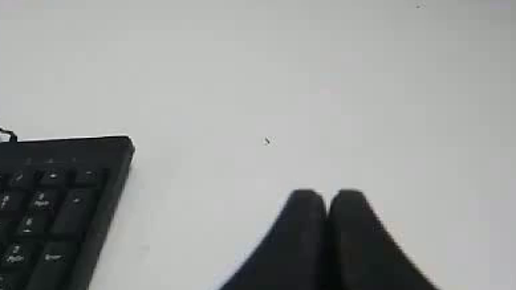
required lateral move for the keyboard at (3, 221):
Left
forward distance from fingertips along the approach axis to the keyboard at (3, 221):
206 millimeters
